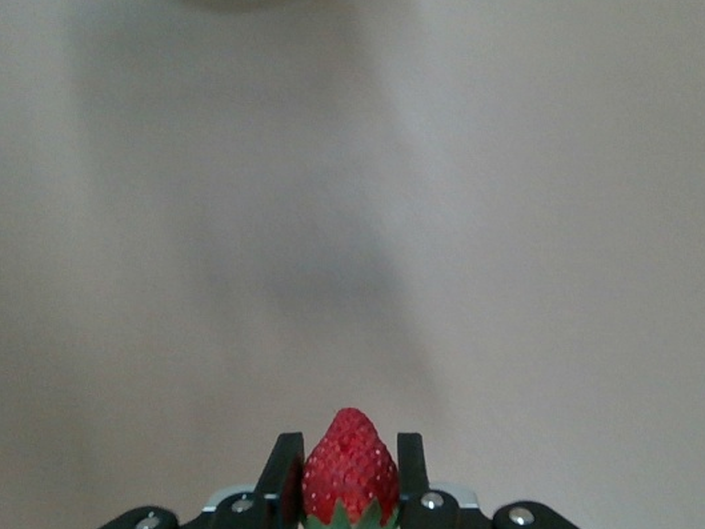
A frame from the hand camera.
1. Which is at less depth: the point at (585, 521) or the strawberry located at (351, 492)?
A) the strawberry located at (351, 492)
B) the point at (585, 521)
A
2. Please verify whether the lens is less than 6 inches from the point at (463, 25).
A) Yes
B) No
B
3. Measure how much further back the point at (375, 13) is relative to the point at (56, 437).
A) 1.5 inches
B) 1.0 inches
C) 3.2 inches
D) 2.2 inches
D
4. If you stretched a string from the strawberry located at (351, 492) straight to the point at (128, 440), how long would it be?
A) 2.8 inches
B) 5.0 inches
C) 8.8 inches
C
